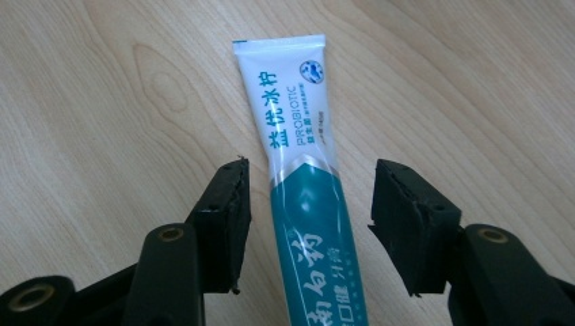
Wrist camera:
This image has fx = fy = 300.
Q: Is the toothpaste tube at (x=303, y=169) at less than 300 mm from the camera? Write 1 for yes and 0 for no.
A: 1
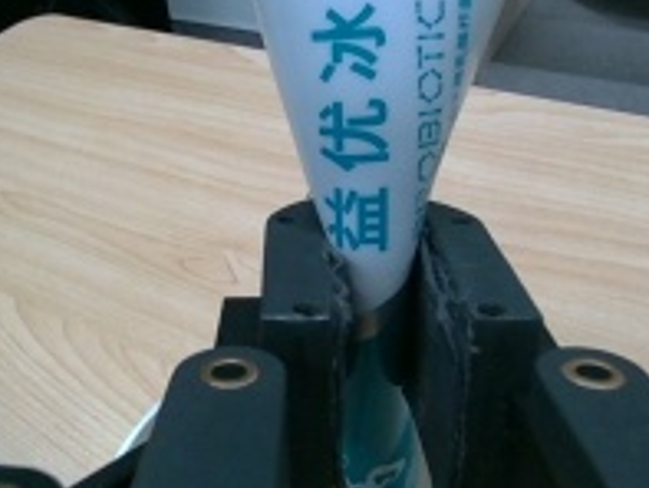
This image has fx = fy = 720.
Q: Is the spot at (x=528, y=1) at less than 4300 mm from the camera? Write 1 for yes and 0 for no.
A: 1
